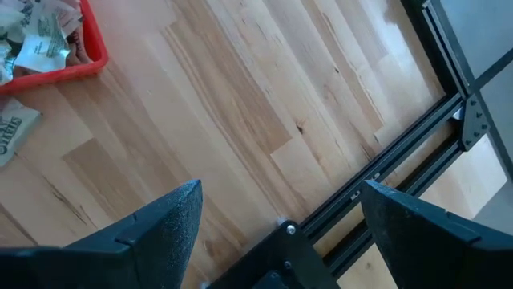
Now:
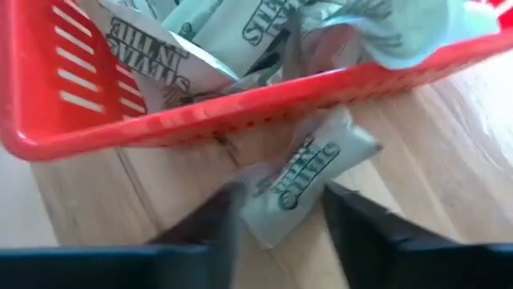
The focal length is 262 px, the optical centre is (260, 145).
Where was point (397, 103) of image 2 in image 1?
[91, 88]
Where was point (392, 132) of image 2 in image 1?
[88, 101]
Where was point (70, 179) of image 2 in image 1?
out of view
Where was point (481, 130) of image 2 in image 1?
[131, 99]
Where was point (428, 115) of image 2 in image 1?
[106, 93]
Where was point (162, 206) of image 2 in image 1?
out of view
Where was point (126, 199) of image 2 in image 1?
out of view
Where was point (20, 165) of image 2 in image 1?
out of view
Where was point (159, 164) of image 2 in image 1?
out of view
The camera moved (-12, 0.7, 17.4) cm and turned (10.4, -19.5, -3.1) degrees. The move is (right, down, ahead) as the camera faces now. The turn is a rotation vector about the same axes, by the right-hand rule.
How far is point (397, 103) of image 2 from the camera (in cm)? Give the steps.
Match in image 1: (91, 88)
Lens distortion: small
Corrected for the turn = (91, 88) rotated by (-10.4, 19.5, 3.1) degrees = (202, 136)
Parallax in x = 202 − 397 = -195 px
Pixels from centre = 202 − 260 = -58 px
Depth = (focal length × move right − pixels from centre × move ahead) ÷ parallax = (262 × (-12) − (-58) × 17.4) ÷ (-195) = (-3144 − (-1009.2)) ÷ (-195) = -2134.8 ÷ (-195) = 10.9 cm
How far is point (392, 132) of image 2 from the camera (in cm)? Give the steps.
Match in image 1: (88, 101)
Lens distortion: small
Corrected for the turn = (88, 101) rotated by (-10.4, 19.5, 3.1) degrees = (198, 146)
Parallax in x = 198 − 392 = -194 px
Pixels from centre = 198 − 260 = -62 px
Depth = (focal length × move right − pixels from centre × move ahead) ÷ parallax = (262 × (-12) − (-62) × 17.4) ÷ (-194) = (-3144 − (-1078.8)) ÷ (-194) = -2065.2 ÷ (-194) = 10.6 cm
